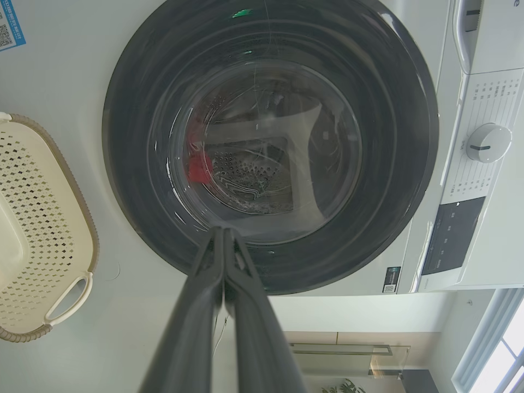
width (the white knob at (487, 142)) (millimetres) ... 50
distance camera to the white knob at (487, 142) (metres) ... 0.33
